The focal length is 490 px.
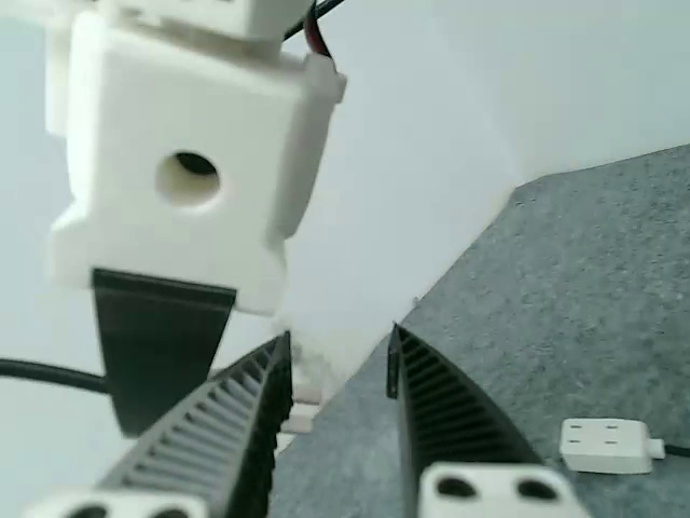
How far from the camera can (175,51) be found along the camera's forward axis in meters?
0.072

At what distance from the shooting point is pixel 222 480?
0.078 meters

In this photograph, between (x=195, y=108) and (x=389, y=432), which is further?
(x=389, y=432)

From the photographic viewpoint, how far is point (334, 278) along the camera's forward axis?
569mm

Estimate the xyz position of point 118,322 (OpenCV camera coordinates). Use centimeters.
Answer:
(-4.2, 1.2, 9.1)

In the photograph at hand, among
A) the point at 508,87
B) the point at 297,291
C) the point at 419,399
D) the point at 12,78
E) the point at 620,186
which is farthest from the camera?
the point at 508,87

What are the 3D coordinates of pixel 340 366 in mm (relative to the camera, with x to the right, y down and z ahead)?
(-3, 124, 566)

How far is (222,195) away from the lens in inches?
3.26

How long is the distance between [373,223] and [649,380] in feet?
1.097

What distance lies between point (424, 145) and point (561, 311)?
29.0cm

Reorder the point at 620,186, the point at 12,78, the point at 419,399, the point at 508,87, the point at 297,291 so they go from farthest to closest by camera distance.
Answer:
the point at 508,87 → the point at 620,186 → the point at 297,291 → the point at 12,78 → the point at 419,399

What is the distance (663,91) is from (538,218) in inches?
8.08

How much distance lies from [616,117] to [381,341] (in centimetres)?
42.1

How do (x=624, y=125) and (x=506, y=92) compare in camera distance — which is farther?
(x=506, y=92)

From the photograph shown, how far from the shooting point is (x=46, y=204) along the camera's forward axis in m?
0.424

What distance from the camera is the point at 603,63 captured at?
23.74 inches

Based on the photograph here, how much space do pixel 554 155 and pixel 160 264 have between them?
2.400 ft

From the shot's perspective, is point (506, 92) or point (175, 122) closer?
point (175, 122)

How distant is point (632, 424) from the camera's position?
0.319 metres

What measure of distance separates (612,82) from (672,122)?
3.39 inches

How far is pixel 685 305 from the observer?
40.0 cm

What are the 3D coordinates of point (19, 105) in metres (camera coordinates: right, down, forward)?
(-0.281, -0.134, 0.424)

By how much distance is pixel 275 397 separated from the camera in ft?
0.355
